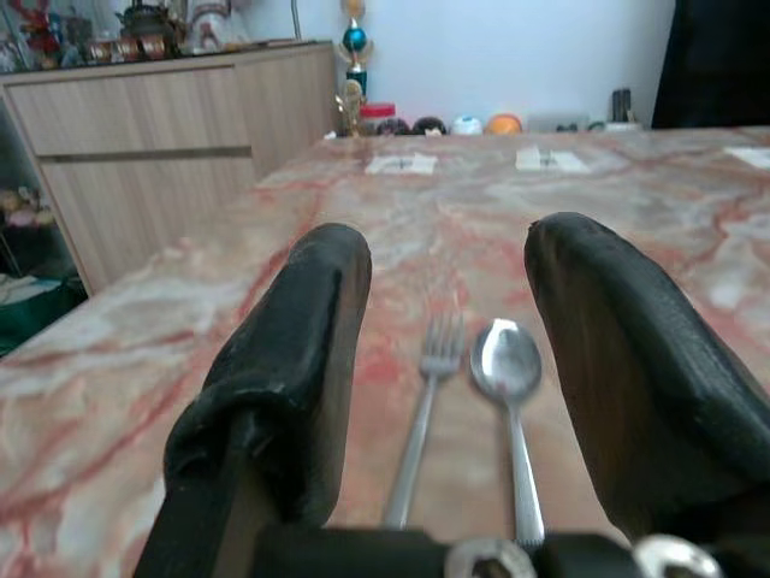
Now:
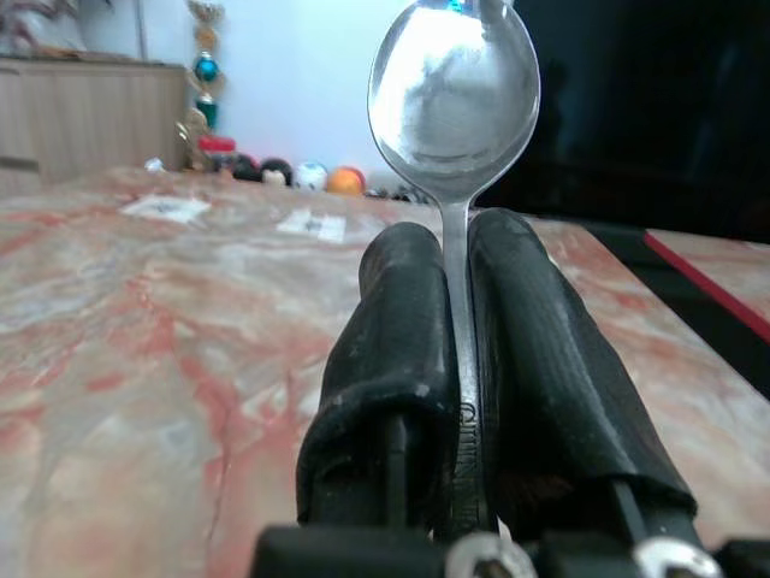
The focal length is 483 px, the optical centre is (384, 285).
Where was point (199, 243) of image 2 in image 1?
[448, 190]
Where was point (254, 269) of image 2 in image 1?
[518, 204]
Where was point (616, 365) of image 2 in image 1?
on the gripper
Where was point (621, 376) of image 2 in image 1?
on the gripper
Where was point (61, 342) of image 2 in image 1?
[420, 273]
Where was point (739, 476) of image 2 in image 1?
out of view
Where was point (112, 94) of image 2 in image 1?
[293, 75]
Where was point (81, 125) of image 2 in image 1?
[276, 107]
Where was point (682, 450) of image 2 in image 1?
out of view
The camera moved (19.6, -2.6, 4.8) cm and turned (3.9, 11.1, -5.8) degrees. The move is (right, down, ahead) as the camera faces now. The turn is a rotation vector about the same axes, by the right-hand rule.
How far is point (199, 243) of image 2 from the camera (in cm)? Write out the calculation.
Match in image 1: (448, 190)
Lens distortion: small
Corrected for the turn = (448, 190) rotated by (-3.9, -11.1, 5.8) degrees = (361, 227)
Disparity in x = 361 - 199 = 162 px
Pixels from centre = 361 - 384 = -23 px
Depth = (focal length × move right - pixels from centre × move ahead) / disparity = (483 × 19.6 - (-23) × 4.8) / 162 = (9466.8 - (-110.4)) / 162 = 9577.2 / 162 = 59.1 cm
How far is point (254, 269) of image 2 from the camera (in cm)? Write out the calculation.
Match in image 1: (518, 204)
Lens distortion: small
Corrected for the turn = (518, 204) rotated by (-3.9, -11.1, 5.8) degrees = (426, 248)
Disparity in x = 426 - 254 = 172 px
Pixels from centre = 426 - 384 = 42 px
Depth = (focal length × move right - pixels from centre × move ahead) / disparity = (483 × 19.6 - 42 × 4.8) / 172 = (9466.8 - 201.6) / 172 = 9265.2 / 172 = 53.9 cm
